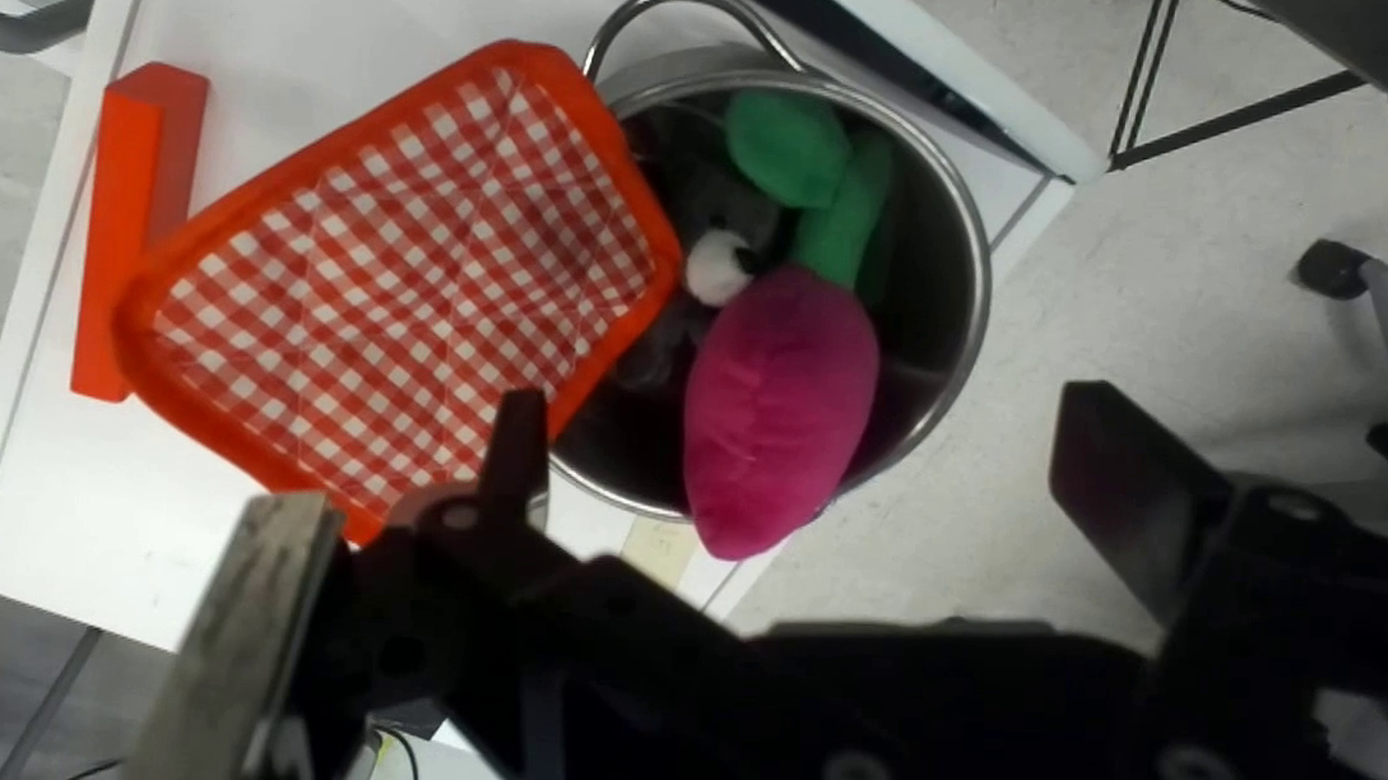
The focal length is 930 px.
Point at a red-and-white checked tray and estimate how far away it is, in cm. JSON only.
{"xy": [422, 270], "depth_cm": 19.7}
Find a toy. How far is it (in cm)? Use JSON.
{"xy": [779, 411], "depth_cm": 21.5}
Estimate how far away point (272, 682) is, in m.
0.084
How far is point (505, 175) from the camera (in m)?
0.193
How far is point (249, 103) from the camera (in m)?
0.255
